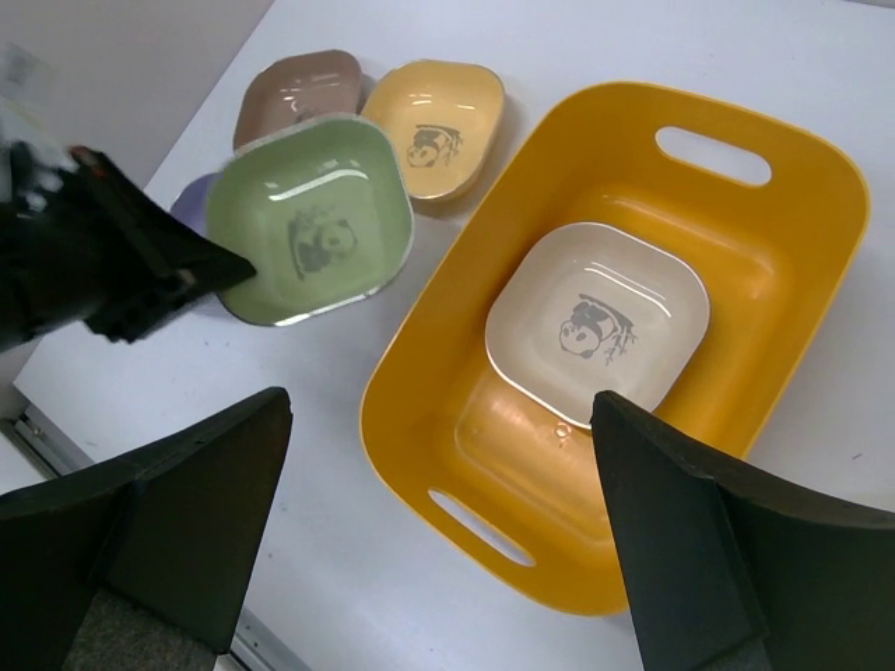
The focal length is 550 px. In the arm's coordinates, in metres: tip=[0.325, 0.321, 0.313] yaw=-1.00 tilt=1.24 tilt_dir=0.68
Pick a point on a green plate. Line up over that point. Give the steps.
Green plate: at (311, 221)
Spot straight below the gripper: (575, 486)
Offset right in the picture ≈ -0.167 m
Offset up in the picture ≈ 0.183 m
Picture right, in the arm's axes = (cos(yaw), sin(yaw)) = (cos(-1.00), sin(-1.00)) = (0.540, -0.841)
Picture up, in the arm's axes = (-sin(yaw), cos(yaw)) = (0.841, 0.540)
Move = offset right · picture right + offset up · picture up = -0.167 · (0.540, -0.841) + 0.183 · (0.841, 0.540) = (0.064, 0.239) m
Target = tip + move = (0.325, 0.321) + (0.064, 0.239) = (0.389, 0.560) m
Length of the move = √(0.064² + 0.239²) = 0.247 m
Lined up to begin with (within 0.02 m)? 0.247 ≥ 0.02, so no
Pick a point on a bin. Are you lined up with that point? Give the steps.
Bin: at (797, 280)
Spot straight below the gripper: (575, 486)
Offset right in the picture ≈ 0.167 m
Offset up in the picture ≈ 0.134 m
Picture right, in the arm's axes = (cos(yaw), sin(yaw)) = (cos(-1.00), sin(-1.00)) = (0.540, -0.841)
Picture up, in the arm's axes = (-sin(yaw), cos(yaw)) = (0.841, 0.540)
Move = offset right · picture right + offset up · picture up = 0.167 · (0.540, -0.841) + 0.134 · (0.841, 0.540) = (0.203, -0.068) m
Target = tip + move = (0.325, 0.321) + (0.203, -0.068) = (0.528, 0.253) m
Length of the move = √(0.203² + (-0.068)²) = 0.214 m
Lined up (within 0.02 m)? 0.214 ≥ 0.02, so no
